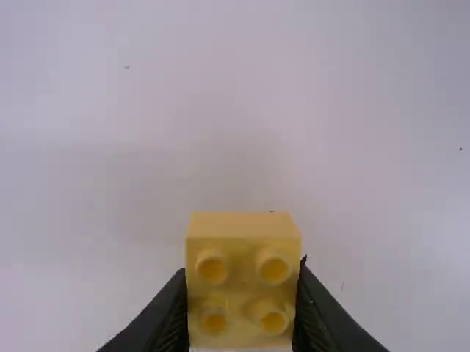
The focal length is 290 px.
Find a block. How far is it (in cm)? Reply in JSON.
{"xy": [244, 254], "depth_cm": 7.9}
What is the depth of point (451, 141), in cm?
15.2
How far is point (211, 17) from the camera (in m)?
0.151
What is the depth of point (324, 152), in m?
0.154
